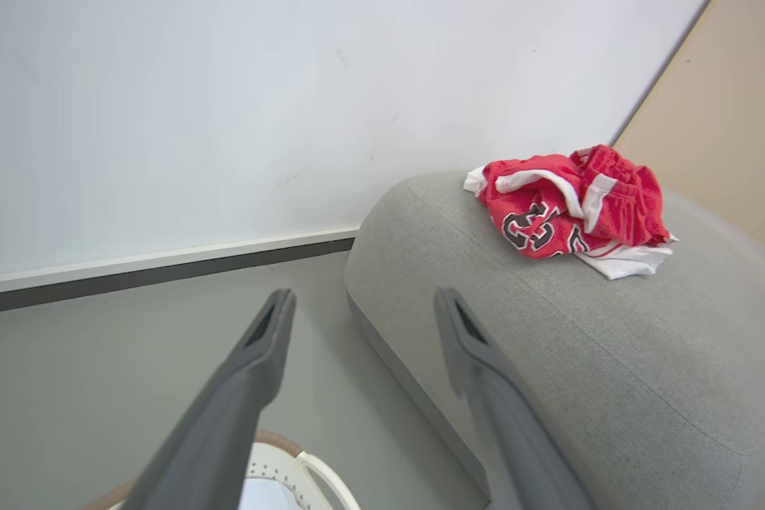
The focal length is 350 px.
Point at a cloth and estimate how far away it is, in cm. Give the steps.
Location: (575, 204)
Edge pixels: (498, 229), (661, 203)
Size in pixels = √((661 - 498)² + (229 - 203)²) = 165 px
True size ≈ 18.8 cm
Depth = focal length × true size / size in pixels = 350 × 18.8 / 165 = 39.9 cm
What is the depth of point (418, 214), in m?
0.494
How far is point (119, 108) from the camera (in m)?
0.451
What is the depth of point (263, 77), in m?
0.529
